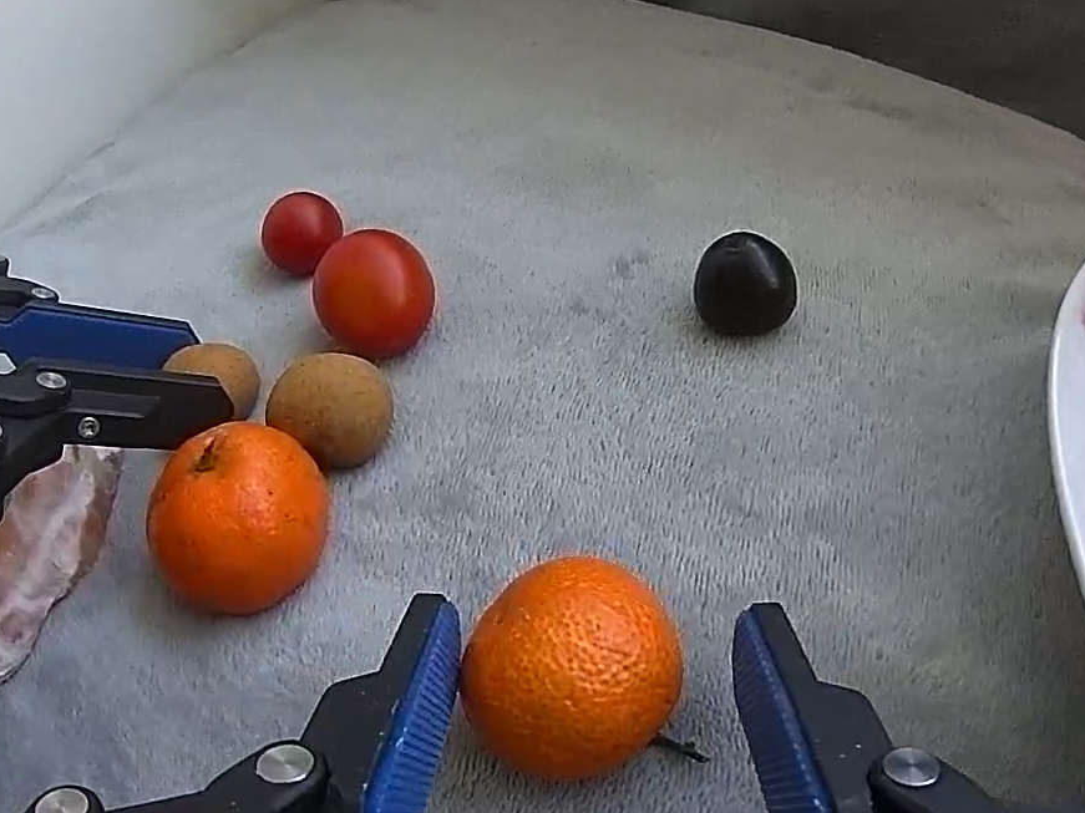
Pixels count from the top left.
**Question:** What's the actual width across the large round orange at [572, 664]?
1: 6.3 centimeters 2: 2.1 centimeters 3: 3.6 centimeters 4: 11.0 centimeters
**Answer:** 3

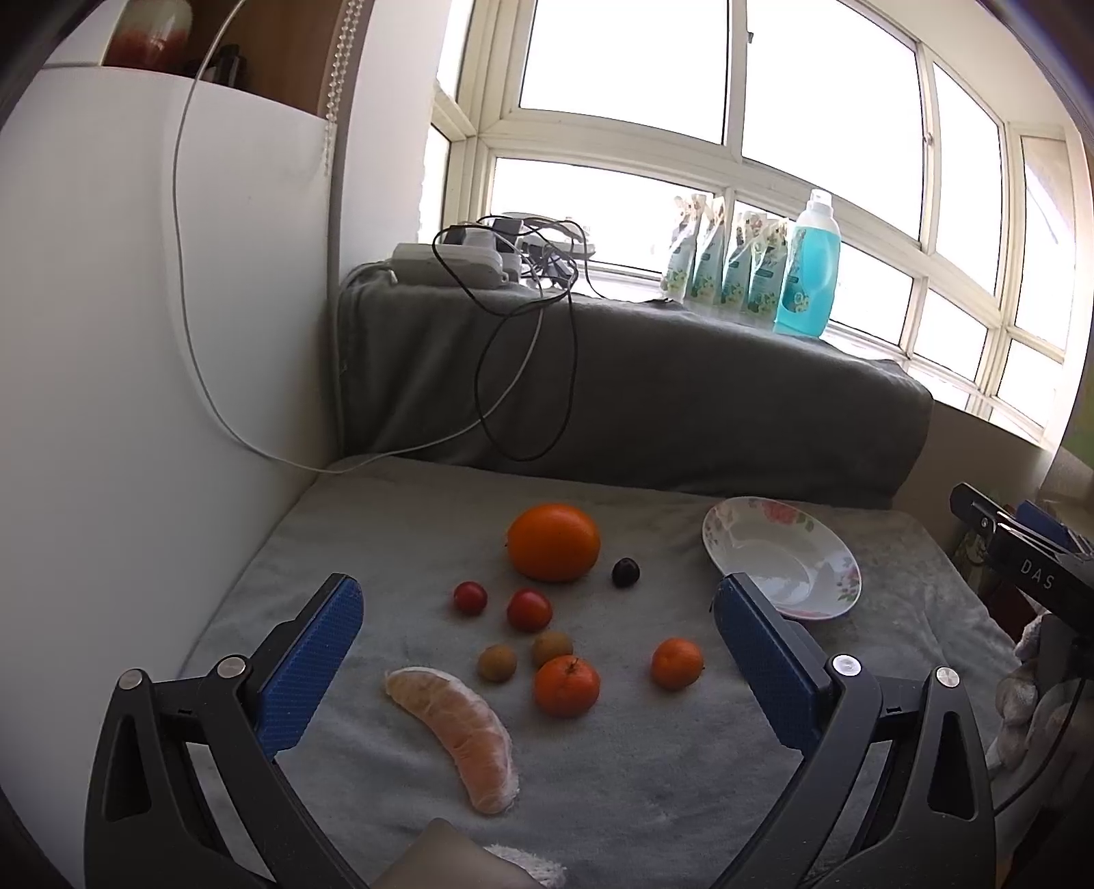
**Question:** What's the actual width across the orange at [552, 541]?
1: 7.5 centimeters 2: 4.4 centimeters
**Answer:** 1

